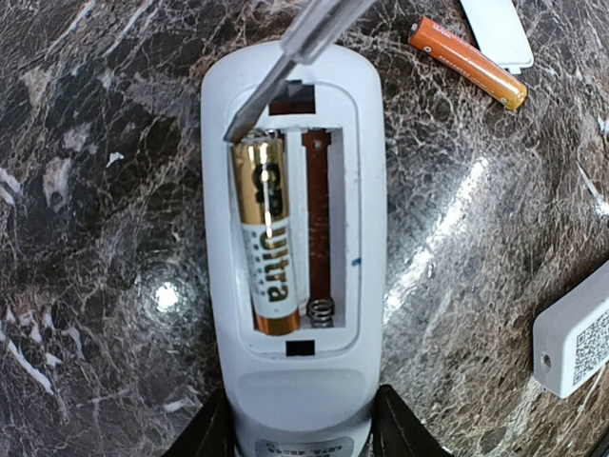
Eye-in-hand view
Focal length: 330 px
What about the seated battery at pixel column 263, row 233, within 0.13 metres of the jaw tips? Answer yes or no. Yes.
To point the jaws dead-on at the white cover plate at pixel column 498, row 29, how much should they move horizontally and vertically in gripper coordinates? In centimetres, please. 6.9 centimetres to the right, 11.7 centimetres up.
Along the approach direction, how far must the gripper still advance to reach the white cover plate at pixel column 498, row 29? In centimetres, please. 4.4 centimetres.
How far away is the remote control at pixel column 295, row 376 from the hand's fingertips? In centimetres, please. 2.6 centimetres.
